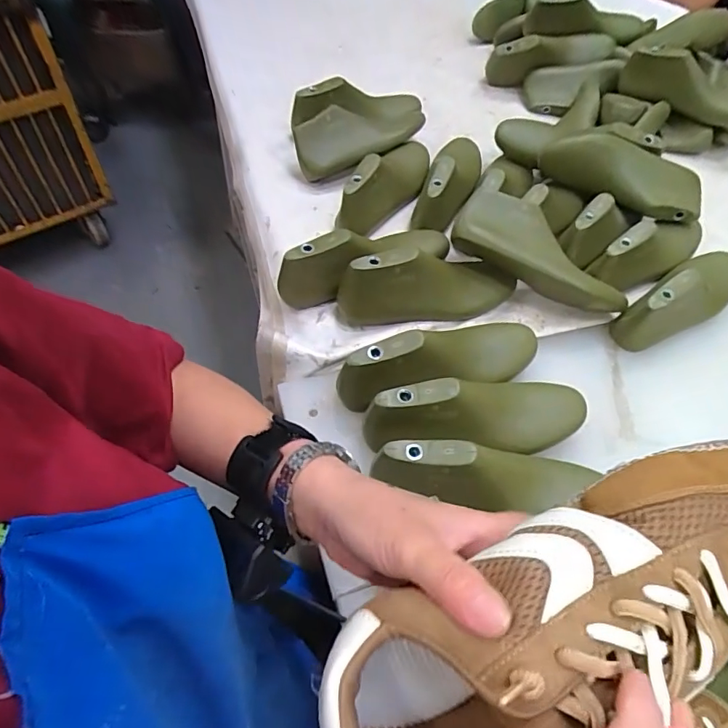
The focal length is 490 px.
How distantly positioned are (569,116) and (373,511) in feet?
3.009

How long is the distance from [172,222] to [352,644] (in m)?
1.762

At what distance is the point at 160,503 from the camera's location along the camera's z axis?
23.5cm

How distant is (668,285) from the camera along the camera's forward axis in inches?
23.98

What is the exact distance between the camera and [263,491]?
11.31 inches

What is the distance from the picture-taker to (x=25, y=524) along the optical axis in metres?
0.173

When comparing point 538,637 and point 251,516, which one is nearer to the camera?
point 538,637

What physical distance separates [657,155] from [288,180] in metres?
0.563

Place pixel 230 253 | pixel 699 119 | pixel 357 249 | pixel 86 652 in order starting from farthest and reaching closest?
pixel 230 253 → pixel 699 119 → pixel 357 249 → pixel 86 652

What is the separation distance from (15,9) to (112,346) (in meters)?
1.307

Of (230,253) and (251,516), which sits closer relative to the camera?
(251,516)

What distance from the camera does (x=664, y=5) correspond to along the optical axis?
4.323ft

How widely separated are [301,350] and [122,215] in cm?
142.1

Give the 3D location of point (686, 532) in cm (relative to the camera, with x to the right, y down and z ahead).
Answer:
(12.9, 6.7, 19.7)

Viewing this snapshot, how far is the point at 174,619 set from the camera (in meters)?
0.224

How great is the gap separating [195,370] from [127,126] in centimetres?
196.3

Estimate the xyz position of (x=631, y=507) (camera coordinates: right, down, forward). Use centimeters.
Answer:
(11.4, 6.1, 20.9)

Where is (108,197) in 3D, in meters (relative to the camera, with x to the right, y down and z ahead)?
(-0.789, -0.515, 1.522)

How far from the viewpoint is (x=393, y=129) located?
0.793 meters

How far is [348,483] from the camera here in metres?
0.263

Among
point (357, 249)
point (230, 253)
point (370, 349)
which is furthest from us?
point (230, 253)

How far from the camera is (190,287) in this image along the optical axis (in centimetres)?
158.3

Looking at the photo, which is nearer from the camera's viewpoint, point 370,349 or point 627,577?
point 627,577
